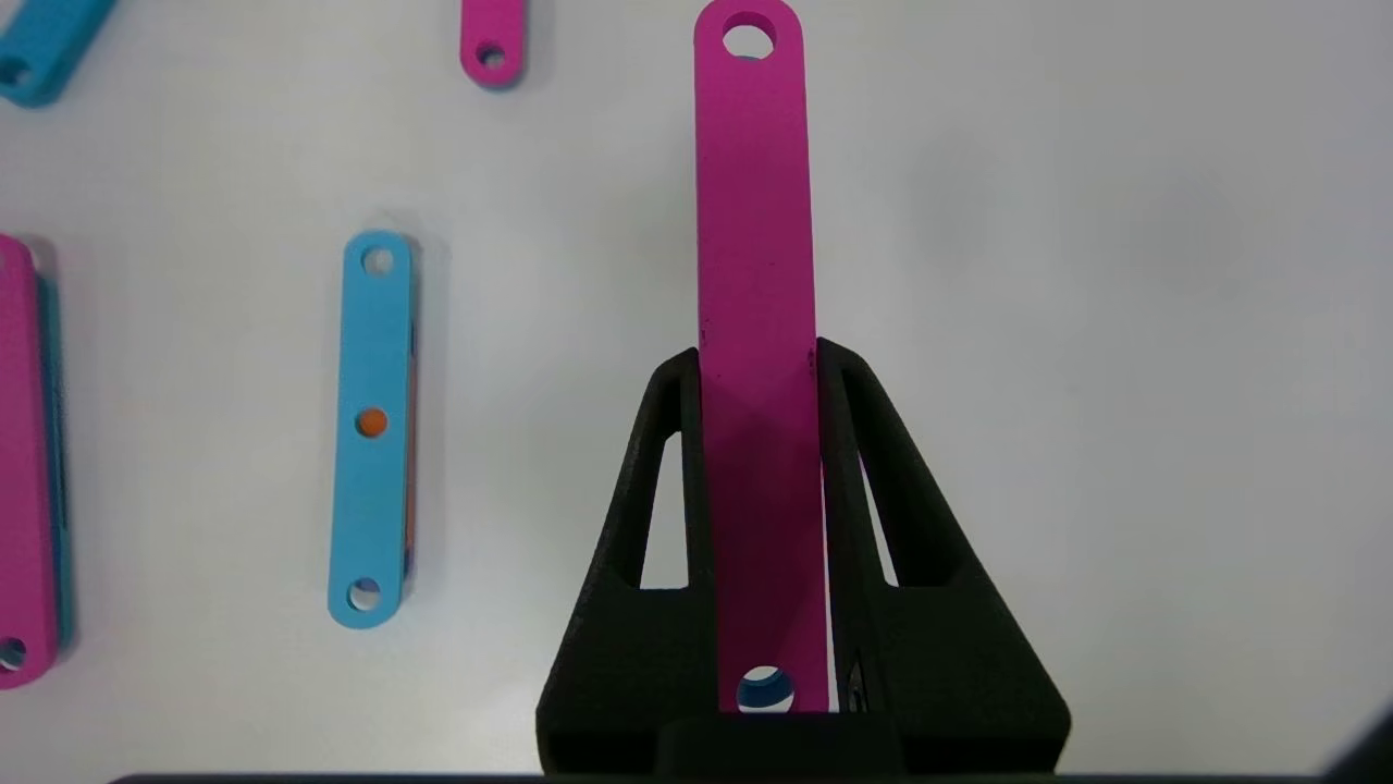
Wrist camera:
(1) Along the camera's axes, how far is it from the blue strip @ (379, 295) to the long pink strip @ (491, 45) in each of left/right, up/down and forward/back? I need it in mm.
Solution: right by 30 millimeters; up by 84 millimeters; forward by 15 millimeters
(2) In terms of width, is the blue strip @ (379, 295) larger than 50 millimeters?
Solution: no
